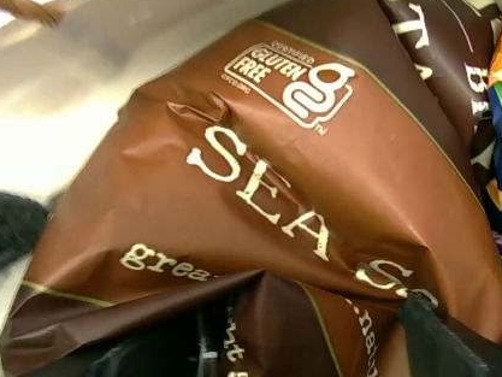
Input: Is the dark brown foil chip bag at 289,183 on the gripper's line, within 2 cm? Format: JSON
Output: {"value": false}
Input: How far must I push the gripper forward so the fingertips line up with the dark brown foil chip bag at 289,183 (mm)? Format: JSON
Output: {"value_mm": 12}
